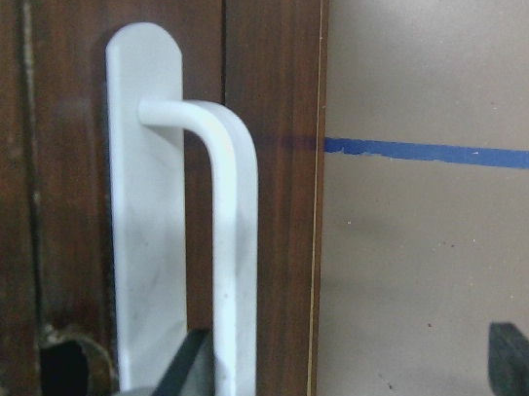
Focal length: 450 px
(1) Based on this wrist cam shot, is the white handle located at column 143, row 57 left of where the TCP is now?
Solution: Yes
